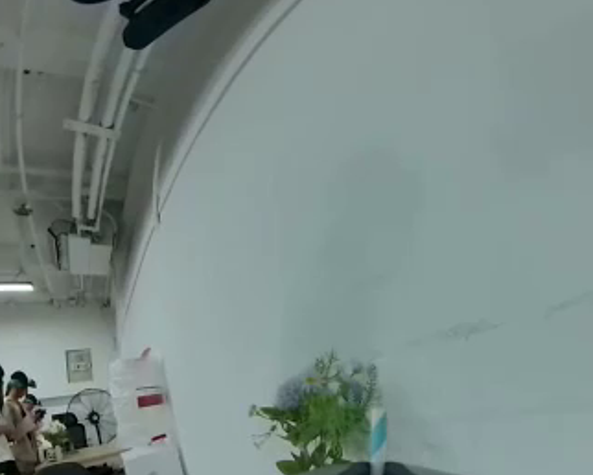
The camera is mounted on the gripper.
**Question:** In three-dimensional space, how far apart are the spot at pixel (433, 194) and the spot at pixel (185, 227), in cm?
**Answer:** 117.8

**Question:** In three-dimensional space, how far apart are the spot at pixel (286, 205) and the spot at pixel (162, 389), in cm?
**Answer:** 140.6

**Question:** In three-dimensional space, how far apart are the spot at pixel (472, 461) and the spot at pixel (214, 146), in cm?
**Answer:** 126.7

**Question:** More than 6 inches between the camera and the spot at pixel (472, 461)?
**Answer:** yes

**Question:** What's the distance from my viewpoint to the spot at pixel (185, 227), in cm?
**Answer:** 132.0

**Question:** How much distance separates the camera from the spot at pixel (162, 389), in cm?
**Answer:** 142.7

